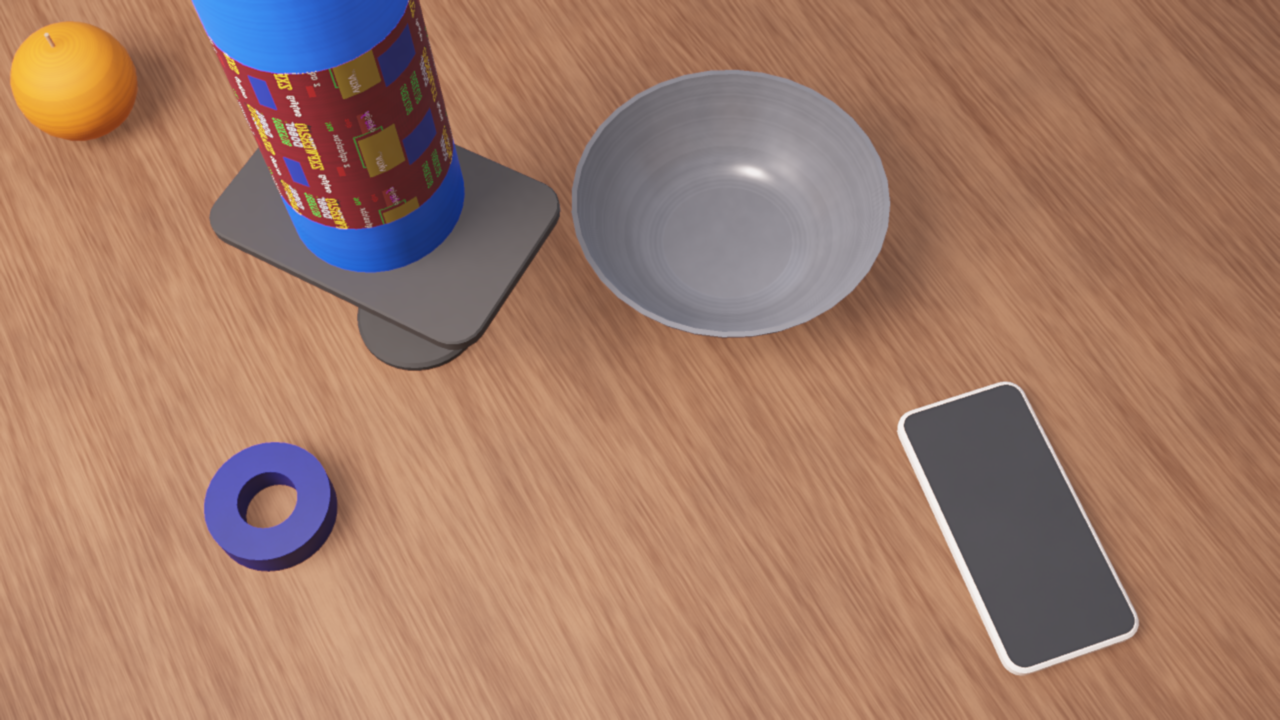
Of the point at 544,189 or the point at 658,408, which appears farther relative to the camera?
the point at 658,408

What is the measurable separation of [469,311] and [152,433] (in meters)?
0.224

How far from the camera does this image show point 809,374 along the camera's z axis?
31.38 inches

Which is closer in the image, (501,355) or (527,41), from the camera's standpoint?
(501,355)

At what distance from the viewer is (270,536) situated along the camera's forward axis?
74.2cm

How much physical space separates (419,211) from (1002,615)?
1.164 feet

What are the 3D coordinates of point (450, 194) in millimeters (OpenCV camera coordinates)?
(-92, -81, 693)

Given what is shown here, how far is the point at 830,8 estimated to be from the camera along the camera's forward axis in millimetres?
916

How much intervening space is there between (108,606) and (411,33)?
35.9 centimetres

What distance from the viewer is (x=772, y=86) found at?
0.830 m

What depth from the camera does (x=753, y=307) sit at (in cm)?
81.1

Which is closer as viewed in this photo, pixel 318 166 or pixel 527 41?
pixel 318 166

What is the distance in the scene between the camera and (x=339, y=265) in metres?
0.702

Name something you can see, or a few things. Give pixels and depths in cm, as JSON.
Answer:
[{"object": "phone", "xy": [1016, 529], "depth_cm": 74.3}]

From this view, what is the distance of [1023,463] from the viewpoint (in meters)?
0.760

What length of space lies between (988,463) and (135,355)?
0.482 m

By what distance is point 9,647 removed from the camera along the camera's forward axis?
73.9 centimetres

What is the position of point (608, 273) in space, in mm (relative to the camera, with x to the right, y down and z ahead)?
(-17, -48, 786)
